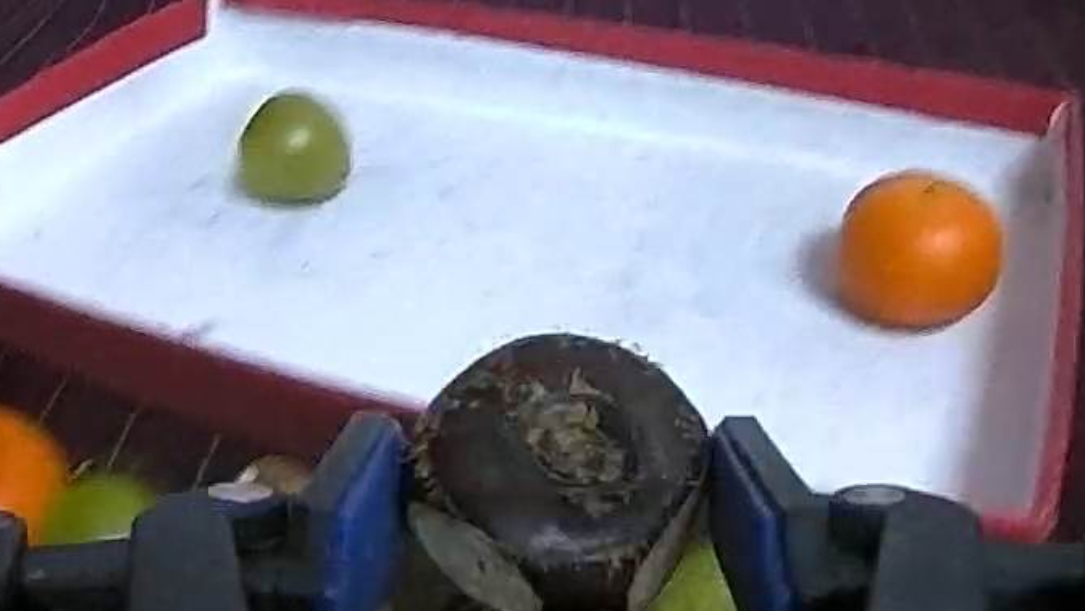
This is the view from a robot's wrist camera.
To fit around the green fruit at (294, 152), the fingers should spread 3.4cm.
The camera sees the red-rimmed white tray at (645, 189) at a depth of 36.6cm.
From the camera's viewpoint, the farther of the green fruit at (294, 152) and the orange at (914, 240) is the green fruit.
